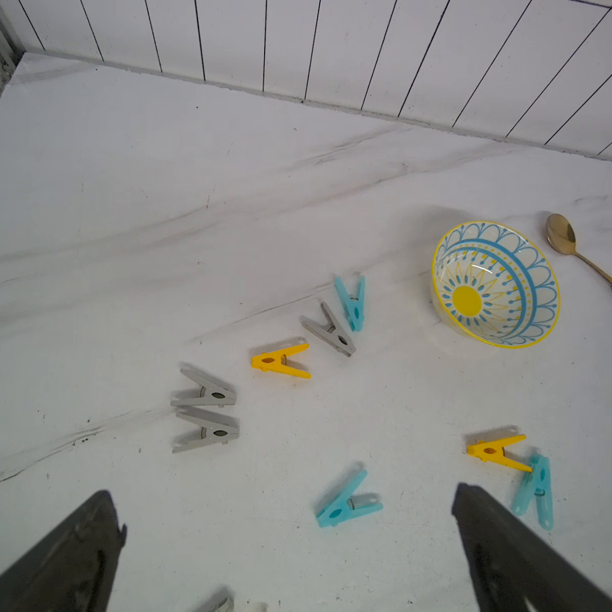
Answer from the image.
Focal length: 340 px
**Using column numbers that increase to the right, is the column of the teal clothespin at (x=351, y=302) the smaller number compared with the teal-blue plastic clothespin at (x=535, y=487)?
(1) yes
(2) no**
1

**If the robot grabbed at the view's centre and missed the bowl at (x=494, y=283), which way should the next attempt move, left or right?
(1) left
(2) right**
2

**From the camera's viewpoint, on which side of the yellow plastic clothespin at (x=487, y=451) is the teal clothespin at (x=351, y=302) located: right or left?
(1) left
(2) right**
1

